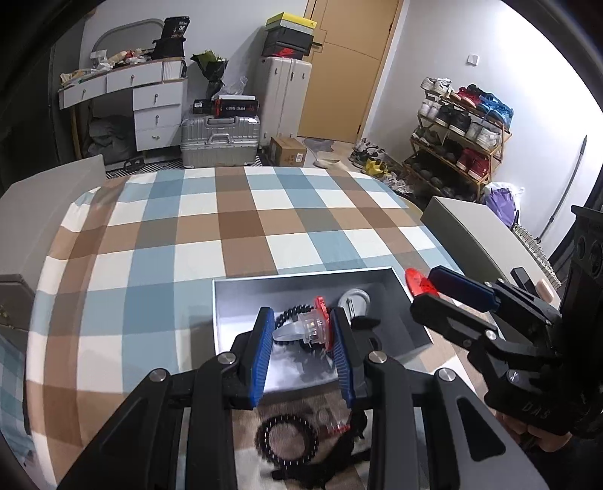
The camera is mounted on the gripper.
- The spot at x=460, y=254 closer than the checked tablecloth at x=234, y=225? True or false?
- False
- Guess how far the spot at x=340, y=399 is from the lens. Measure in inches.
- 7.4 inches
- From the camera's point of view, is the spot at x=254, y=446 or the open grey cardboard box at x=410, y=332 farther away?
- The open grey cardboard box at x=410, y=332
